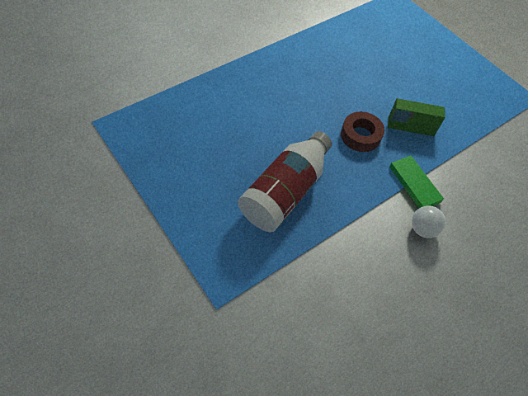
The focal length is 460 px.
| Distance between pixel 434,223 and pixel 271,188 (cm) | 20.0 |
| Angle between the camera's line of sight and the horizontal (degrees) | 58 |
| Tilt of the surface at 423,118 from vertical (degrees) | 1 |
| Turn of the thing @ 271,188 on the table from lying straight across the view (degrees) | 53 |
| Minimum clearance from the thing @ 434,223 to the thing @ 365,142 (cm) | 11.2 |
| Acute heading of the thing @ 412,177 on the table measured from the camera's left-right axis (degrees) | 65 |
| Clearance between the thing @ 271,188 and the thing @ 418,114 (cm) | 11.0 |
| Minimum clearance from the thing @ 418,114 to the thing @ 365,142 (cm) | 1.5 |
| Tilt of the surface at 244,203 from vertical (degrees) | 0 |
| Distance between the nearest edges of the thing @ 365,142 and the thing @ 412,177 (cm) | 3.4 |
